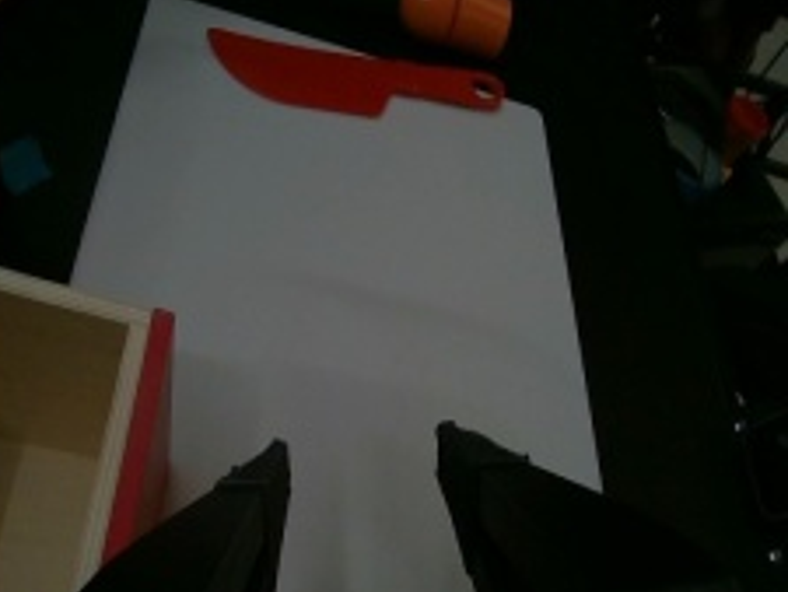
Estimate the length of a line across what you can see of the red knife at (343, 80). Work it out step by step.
Real size ≈ 17.6 cm
Endpoints: (221, 61), (498, 105)
Apparent size = √((498 − 221)² + (105 − 61)²) = 280 px
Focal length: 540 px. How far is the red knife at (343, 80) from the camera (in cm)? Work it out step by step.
Distance = focal length × real size / apparent size = 540 × 17.6 / 280 = 33.9 cm
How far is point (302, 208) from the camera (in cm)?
28.6
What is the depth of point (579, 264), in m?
0.323
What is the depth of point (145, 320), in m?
0.144
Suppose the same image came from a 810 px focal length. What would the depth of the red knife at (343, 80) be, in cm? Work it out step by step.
Distance = focal length × real size / apparent size = 810 × 17.6 / 280 = 50.9 cm
